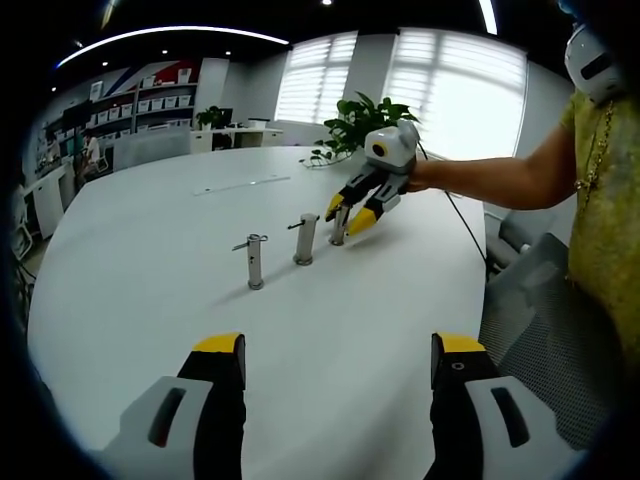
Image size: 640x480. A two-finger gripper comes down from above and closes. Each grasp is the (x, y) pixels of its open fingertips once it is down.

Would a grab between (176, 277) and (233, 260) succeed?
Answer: No

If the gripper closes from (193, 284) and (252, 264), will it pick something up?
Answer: No

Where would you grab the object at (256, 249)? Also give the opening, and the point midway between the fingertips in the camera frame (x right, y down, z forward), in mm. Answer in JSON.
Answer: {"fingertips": [[240, 284], [263, 244]], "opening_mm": 71, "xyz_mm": [-84, 19, 207]}

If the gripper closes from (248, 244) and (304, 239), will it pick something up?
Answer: No

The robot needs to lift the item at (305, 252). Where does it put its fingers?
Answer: [[290, 235], [316, 246]]

